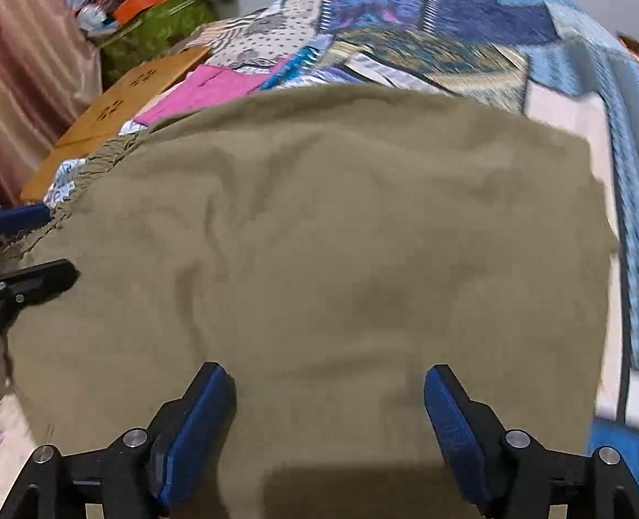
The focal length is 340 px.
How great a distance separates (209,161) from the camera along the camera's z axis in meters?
0.184

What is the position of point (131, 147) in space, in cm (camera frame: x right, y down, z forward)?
(-13.9, -8.6, 21.8)

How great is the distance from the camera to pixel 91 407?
106mm

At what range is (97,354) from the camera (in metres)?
0.123

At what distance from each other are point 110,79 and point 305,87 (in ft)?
5.838

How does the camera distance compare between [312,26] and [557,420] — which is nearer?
[557,420]

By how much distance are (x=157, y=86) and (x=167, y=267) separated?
68.7cm

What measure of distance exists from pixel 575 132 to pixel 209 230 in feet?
1.017

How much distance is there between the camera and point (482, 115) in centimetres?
20.5

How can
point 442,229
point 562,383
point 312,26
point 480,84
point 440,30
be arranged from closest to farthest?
point 562,383
point 442,229
point 480,84
point 440,30
point 312,26

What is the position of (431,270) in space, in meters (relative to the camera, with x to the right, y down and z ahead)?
(0.048, 0.004, 0.141)

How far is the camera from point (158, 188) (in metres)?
0.182

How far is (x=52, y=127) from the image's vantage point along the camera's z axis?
45.96 inches

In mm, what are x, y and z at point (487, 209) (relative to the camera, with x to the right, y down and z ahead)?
(88, -27, 163)

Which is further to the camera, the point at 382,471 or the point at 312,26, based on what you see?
the point at 312,26

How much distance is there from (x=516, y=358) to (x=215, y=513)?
12.8 cm

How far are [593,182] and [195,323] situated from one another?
265mm

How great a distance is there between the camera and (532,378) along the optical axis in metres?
0.113

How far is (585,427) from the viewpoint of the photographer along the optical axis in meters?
0.098

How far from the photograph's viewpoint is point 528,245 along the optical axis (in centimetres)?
15.1

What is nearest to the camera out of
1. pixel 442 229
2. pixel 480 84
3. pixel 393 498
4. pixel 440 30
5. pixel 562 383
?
pixel 393 498

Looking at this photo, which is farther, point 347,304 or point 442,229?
point 442,229

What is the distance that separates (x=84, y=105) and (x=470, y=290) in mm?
1860
